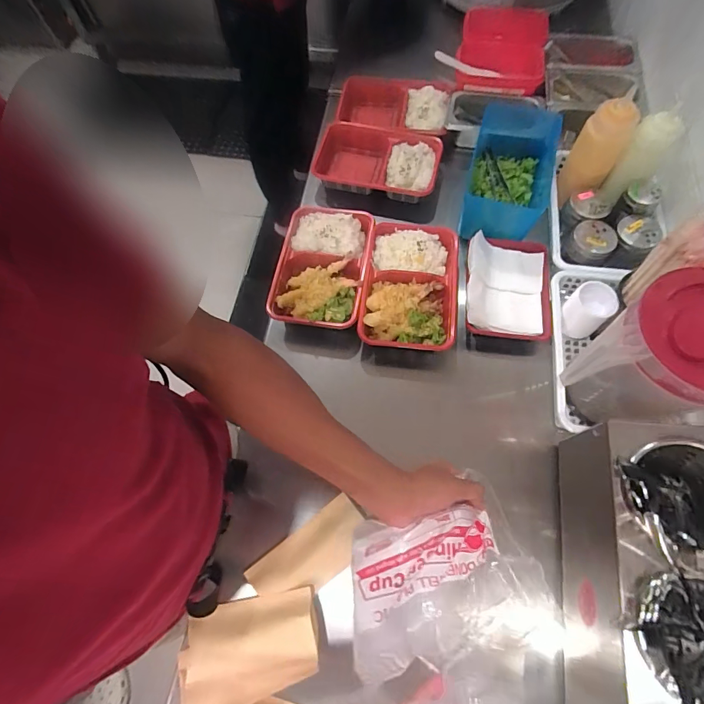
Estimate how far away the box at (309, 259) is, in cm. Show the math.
Edge pixels: (331, 208), (309, 326)
True size ≈ 19.3 cm
Apparent size = √((331 − 309)² + (326 − 208)²) = 120 px
Focal length ≈ 410 px
Distance = focal length × true size ÷ apparent size = 410 × 19.3 ÷ 120 = 65.9 cm
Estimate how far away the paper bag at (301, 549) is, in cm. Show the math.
Edge pixels: (259, 595), (360, 512)
True size ≈ 16.5 cm
Apparent size = √((360 − 259)² + (595 − 512)²) = 131 px
Distance = focal length × true size ÷ apparent size = 410 × 16.5 ÷ 131 = 51.6 cm
